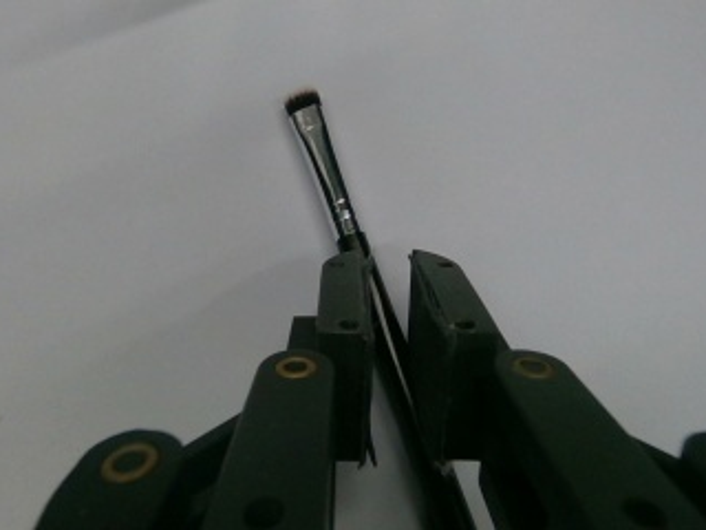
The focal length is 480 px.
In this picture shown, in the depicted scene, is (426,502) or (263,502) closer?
(263,502)

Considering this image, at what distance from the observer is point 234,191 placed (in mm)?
126

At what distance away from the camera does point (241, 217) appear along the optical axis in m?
0.123

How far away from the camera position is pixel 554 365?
0.072 m

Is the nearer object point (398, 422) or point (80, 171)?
point (398, 422)

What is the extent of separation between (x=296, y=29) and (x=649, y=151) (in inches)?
4.37

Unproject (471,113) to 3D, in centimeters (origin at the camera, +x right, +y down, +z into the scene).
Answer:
(3.4, -4.4, 14.0)

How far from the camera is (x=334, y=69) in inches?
5.67

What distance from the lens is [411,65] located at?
0.480 feet

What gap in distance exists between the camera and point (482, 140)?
0.136 m

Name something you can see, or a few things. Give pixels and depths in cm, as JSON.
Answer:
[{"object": "small makeup brush", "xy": [325, 166], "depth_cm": 13.0}]

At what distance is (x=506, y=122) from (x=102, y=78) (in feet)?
0.390

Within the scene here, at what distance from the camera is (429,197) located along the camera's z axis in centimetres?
12.8

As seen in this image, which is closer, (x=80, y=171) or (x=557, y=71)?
(x=80, y=171)

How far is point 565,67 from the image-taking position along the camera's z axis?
14.9 centimetres

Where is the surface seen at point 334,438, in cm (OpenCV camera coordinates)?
(-0.3, 2.3, 6.4)

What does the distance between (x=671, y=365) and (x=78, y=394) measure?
13.5cm

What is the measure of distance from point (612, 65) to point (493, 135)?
0.164 feet
